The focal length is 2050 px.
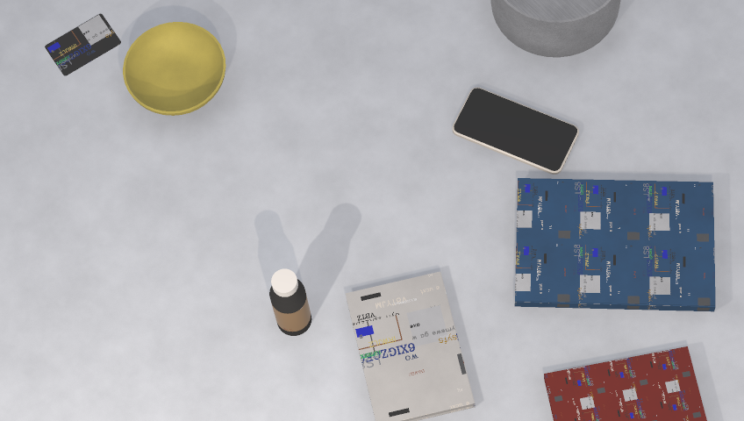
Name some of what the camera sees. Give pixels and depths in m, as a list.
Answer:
- card (82, 45): 2.641 m
- phone (515, 131): 2.547 m

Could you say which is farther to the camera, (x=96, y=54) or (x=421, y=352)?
(x=96, y=54)

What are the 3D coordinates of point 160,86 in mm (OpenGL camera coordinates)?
(-269, 158, -2606)

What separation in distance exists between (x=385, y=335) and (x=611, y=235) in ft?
0.985

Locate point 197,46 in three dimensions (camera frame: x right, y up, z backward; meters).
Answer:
(-0.223, 0.210, -2.617)

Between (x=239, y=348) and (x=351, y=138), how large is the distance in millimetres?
308

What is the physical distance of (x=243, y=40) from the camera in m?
2.631

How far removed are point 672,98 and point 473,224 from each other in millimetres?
302

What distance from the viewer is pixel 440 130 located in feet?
8.408

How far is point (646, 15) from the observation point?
261.2cm

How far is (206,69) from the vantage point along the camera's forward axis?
2.611m

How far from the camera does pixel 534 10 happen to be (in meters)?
2.619

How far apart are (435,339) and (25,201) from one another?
0.548 meters

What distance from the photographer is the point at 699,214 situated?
247.8 cm

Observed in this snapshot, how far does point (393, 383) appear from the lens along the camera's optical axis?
2.416 meters

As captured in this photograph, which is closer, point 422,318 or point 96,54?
point 422,318

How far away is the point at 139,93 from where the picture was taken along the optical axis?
8.502ft

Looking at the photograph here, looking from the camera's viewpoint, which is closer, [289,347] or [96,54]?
[289,347]
